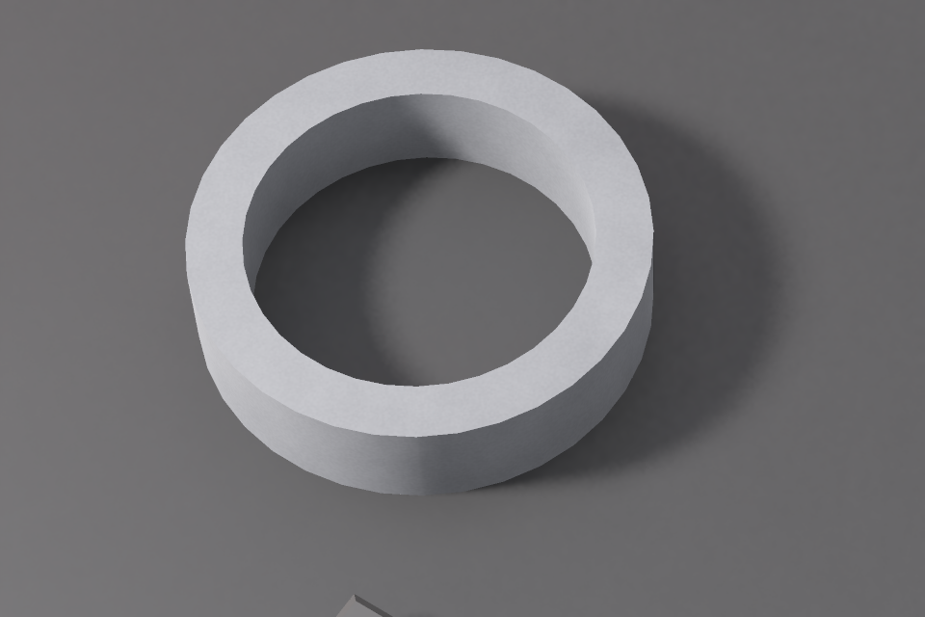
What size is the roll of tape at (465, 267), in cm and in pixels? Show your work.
True size ≈ 9.9 cm
Opposite edges: (190, 293), (652, 251)
Size in pixels = √((652 − 190)² + (293 − 251)²) = 464 px
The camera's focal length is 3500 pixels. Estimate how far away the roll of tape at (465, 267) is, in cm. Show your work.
Depth = focal length × true size ÷ size in pixels = 3500 × 9.9 ÷ 464 = 74.7 cm
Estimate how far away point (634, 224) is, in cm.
74.9
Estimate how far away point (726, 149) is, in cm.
78.8
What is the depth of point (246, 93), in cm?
80.3
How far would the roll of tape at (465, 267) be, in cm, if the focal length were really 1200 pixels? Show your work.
Depth = focal length × true size ÷ size in pixels = 1200 × 9.9 ÷ 464 = 25.6 cm
